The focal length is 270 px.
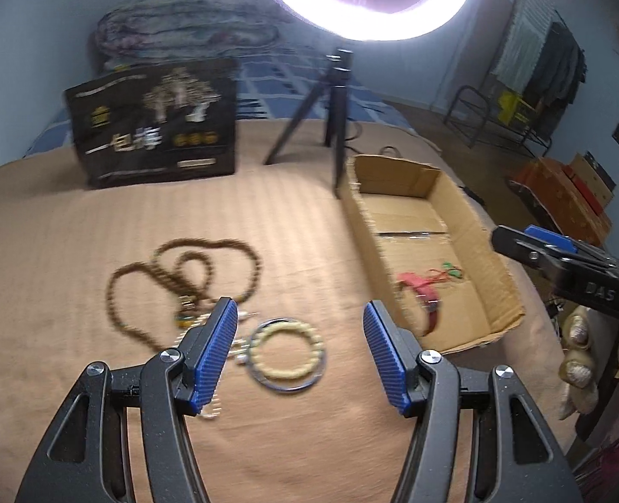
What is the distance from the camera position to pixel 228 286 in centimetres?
25.5

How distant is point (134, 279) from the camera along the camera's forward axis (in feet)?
0.76

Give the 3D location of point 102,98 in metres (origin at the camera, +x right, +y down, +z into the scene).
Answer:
(-0.253, -0.184, 0.213)

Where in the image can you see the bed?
(58, 244)

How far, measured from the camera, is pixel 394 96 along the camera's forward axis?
5.507 ft

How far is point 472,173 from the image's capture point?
4.202 ft

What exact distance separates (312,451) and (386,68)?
199.9 centimetres

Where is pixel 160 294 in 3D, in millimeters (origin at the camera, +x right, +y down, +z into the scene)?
(-145, 44, 231)

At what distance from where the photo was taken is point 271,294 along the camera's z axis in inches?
10.23

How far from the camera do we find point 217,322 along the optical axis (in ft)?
0.32

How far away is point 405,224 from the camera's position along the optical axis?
1.159ft

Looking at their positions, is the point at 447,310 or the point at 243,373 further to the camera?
the point at 447,310

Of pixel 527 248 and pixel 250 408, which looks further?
pixel 250 408

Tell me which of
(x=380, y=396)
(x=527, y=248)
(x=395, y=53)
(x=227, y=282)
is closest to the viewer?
(x=527, y=248)

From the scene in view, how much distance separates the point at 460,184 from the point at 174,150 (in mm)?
538

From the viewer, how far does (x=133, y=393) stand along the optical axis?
2.41 inches

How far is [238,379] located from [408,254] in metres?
0.24

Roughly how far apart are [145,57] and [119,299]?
3.049 ft
